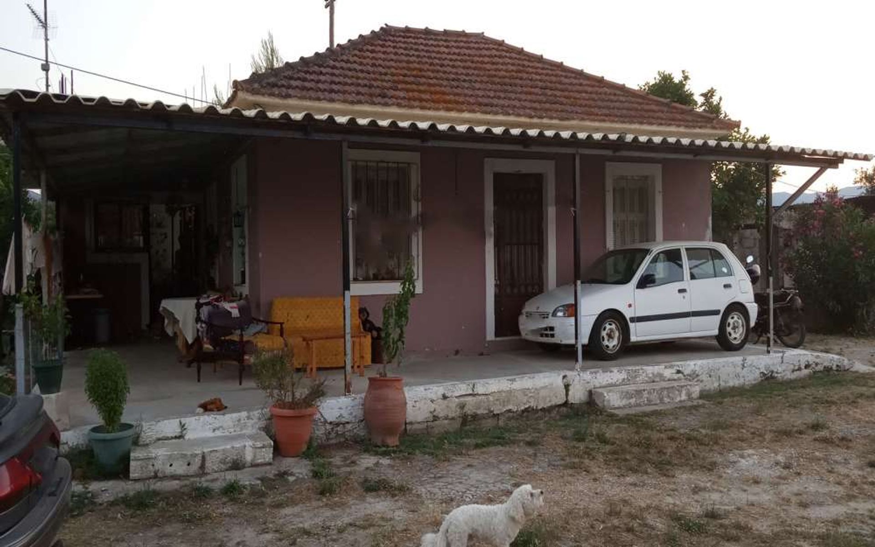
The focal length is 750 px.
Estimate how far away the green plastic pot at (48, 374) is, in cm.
607.8
